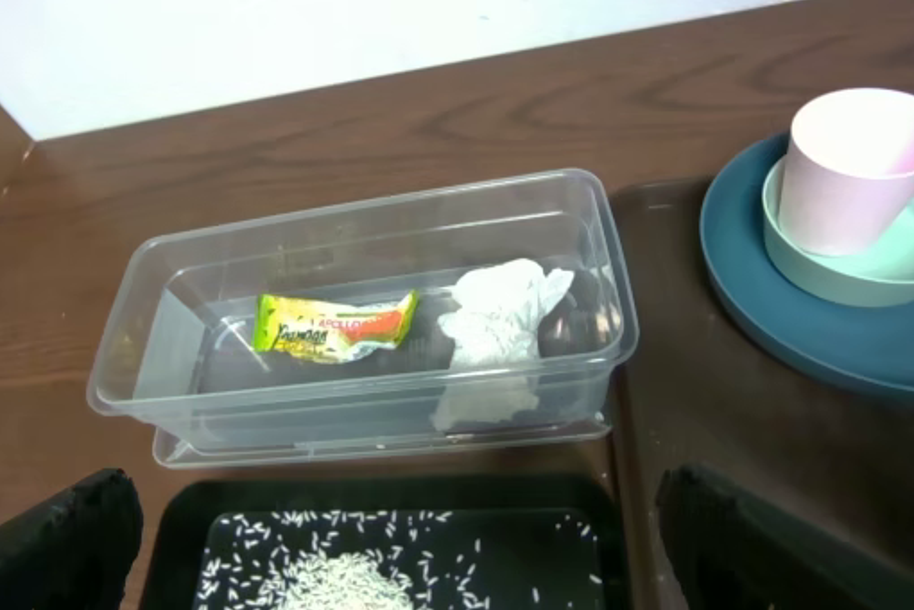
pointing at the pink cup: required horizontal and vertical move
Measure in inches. right 11.5 in; up 0.1 in
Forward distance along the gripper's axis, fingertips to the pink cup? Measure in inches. 11.2 in
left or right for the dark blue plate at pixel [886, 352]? right
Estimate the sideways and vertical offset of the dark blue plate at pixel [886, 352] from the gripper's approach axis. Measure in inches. right 11.5 in; down 4.4 in
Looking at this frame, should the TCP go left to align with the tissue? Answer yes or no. no
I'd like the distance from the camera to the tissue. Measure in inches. 15.5 in
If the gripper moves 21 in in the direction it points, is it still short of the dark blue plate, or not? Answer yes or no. no
